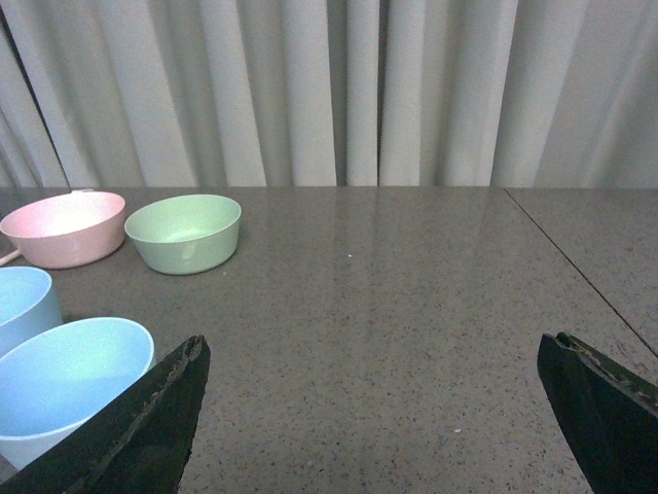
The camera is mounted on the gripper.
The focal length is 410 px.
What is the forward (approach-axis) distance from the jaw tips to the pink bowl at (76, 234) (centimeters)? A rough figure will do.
Counting only the direction the gripper points, the pink bowl at (76, 234) is ahead of the jaw tips by 28cm.

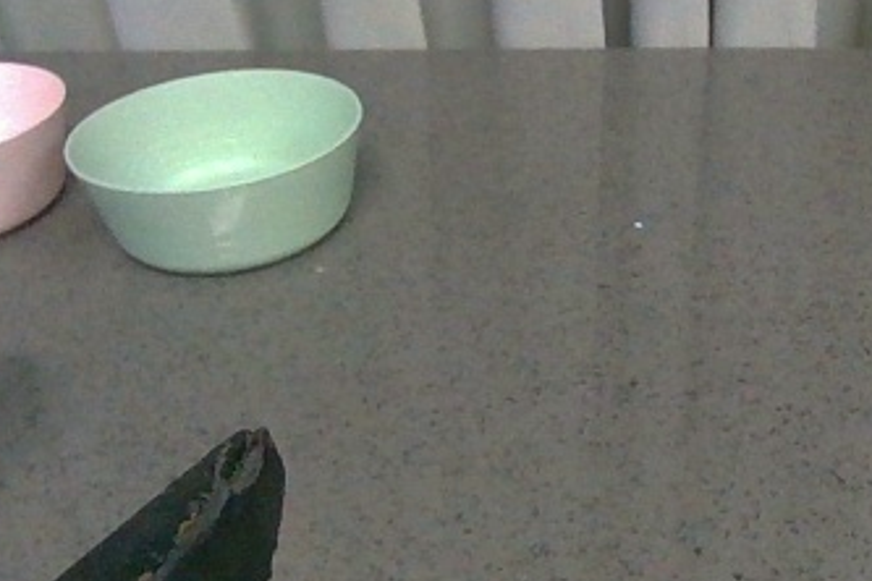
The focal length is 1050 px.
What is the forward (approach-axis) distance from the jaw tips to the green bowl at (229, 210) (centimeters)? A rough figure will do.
Counting only the direction the gripper points, the green bowl at (229, 210) is ahead of the jaw tips by 26cm.

